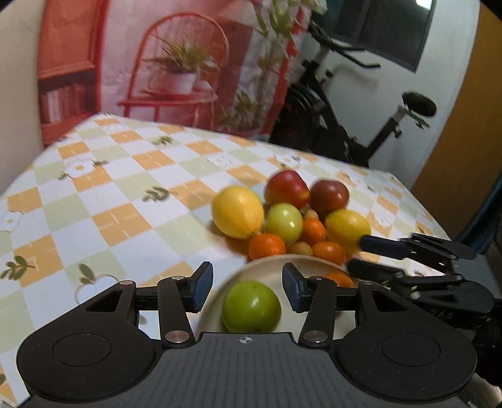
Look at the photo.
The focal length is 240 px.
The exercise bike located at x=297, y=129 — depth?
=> 137.3 cm
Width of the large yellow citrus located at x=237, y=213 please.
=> 5.3 cm
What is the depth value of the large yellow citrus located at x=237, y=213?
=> 23.5 cm
